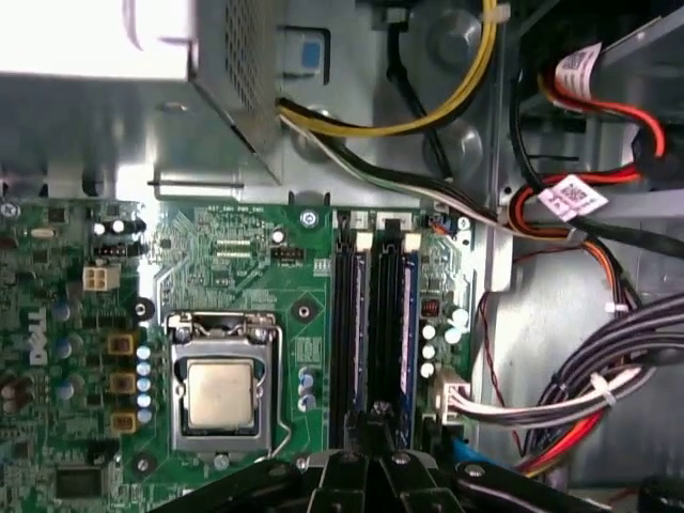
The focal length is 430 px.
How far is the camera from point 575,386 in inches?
6.33

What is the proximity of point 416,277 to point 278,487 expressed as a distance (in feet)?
0.351

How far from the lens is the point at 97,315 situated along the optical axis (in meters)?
0.193

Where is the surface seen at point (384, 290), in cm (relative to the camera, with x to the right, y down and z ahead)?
(2.0, 1.3, 19.3)

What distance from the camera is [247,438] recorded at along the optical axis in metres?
0.198

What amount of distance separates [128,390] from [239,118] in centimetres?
15.5

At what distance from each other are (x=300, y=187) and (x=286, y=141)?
2.3 cm

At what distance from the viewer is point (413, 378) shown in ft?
0.605

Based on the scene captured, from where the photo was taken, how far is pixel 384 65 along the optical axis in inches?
7.98

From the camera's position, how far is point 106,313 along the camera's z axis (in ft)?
0.635

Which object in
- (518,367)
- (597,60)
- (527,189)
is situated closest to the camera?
(597,60)

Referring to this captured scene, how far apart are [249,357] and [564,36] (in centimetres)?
17.7

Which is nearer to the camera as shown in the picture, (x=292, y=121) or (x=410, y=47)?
(x=292, y=121)

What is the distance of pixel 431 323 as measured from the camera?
197 mm

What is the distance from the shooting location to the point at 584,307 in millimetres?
226

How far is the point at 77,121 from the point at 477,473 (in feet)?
0.364

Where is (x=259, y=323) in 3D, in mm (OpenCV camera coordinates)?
(-38, 28, 196)

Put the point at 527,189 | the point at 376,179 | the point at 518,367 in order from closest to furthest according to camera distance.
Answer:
1. the point at 527,189
2. the point at 376,179
3. the point at 518,367

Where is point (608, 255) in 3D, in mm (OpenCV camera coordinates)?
(111, -3, 174)

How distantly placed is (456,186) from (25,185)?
0.202 meters

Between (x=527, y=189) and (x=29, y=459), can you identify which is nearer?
(x=527, y=189)

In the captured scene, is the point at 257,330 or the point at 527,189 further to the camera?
the point at 257,330

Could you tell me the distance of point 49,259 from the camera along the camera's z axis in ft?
0.622
